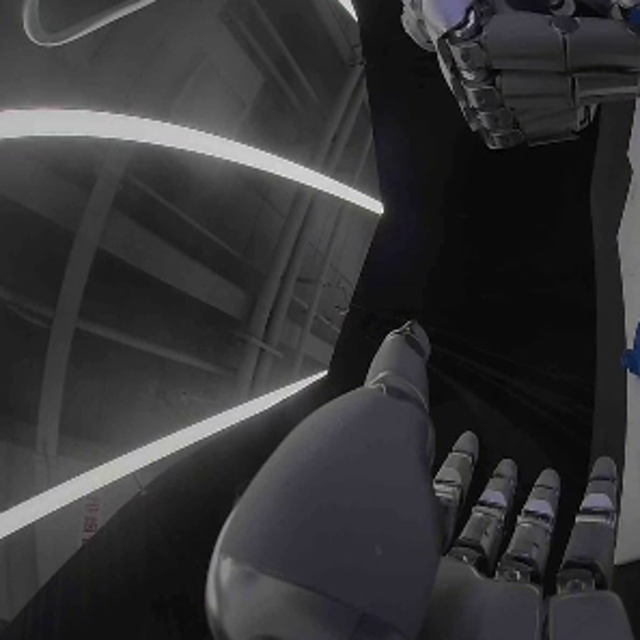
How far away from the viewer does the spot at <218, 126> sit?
242.7 centimeters.
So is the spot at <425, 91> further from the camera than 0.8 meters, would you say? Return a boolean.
True
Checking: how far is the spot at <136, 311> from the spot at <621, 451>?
259.0 centimeters.
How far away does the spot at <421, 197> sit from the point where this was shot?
169.2 centimeters.
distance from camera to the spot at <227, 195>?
254.8 centimeters.
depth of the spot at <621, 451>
15.8 centimeters.
